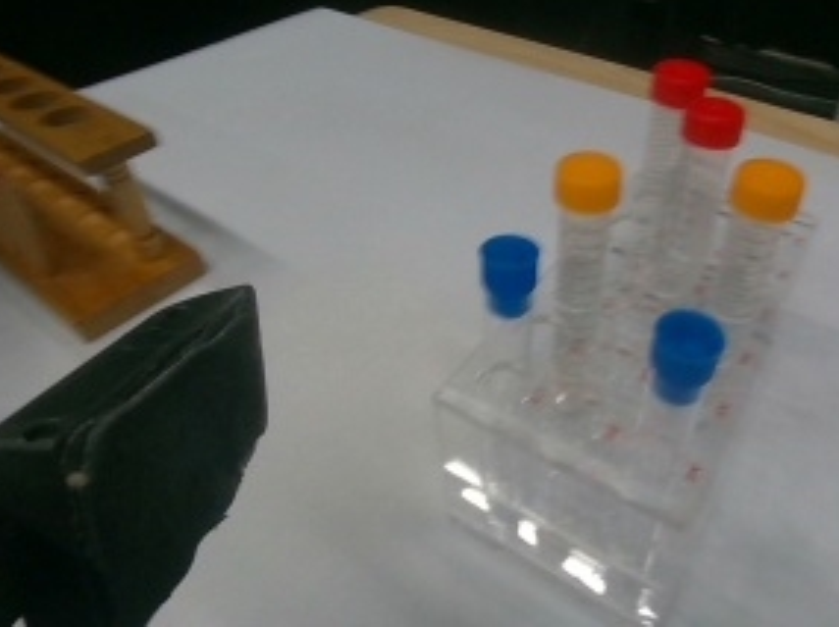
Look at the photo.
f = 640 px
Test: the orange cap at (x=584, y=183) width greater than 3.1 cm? No.
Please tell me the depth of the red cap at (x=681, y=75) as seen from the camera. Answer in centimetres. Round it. 23
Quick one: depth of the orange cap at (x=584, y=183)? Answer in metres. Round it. 0.19
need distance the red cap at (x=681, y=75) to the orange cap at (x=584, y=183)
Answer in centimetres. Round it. 8
